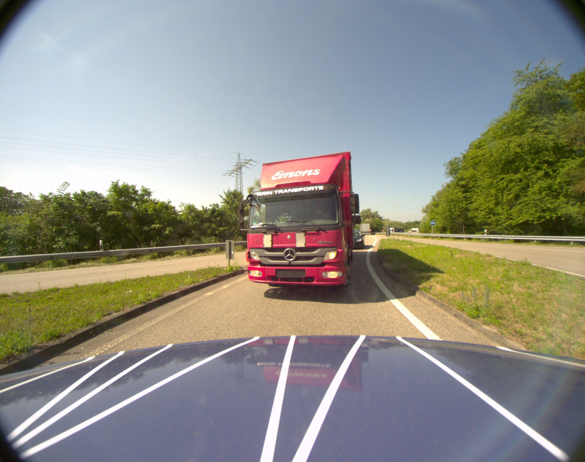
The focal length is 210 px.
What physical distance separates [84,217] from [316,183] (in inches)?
745

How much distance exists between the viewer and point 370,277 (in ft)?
22.8

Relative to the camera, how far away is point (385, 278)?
6724 mm

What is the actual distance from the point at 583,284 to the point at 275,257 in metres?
7.23

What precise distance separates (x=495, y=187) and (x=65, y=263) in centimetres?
3805

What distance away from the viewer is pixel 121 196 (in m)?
16.3

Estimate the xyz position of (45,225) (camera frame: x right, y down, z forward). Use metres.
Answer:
(-17.12, -0.55, 14.18)

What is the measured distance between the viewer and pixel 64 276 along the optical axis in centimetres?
903

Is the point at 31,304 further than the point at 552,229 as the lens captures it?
No

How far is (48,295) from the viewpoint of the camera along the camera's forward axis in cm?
545

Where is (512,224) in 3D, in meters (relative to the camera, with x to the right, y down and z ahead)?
(25.93, -1.08, 24.39)

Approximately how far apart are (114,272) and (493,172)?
41659mm

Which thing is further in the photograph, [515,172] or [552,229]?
[552,229]

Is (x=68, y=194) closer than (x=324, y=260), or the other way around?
(x=324, y=260)

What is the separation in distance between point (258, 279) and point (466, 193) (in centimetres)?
4019

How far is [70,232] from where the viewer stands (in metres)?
15.3

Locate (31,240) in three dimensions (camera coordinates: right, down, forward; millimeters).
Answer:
(-18832, 533, 14759)

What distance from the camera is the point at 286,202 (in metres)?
4.39

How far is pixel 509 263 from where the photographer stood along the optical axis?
7782mm

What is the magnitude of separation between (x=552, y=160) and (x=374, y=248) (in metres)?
21.2

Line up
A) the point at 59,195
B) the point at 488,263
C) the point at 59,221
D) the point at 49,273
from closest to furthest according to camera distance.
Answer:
the point at 488,263, the point at 49,273, the point at 59,195, the point at 59,221

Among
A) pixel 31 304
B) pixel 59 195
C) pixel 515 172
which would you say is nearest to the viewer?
pixel 31 304

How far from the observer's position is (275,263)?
432 cm
